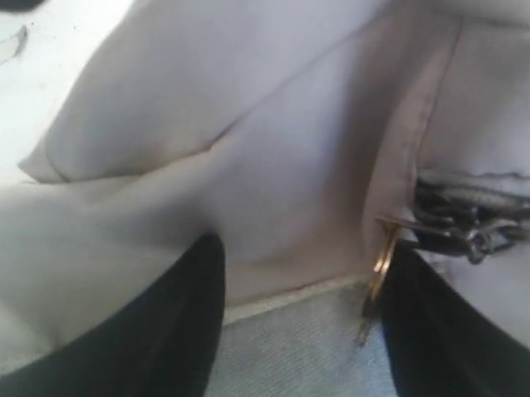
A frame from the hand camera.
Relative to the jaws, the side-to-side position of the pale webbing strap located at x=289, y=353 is 0.4 centimeters to the left.
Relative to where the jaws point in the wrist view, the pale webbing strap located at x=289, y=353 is 1.0 centimeters down.
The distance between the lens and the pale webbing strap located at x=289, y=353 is 10.9 centimeters.
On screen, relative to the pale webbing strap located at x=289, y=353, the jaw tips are higher.
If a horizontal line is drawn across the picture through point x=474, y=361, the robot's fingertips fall above it.
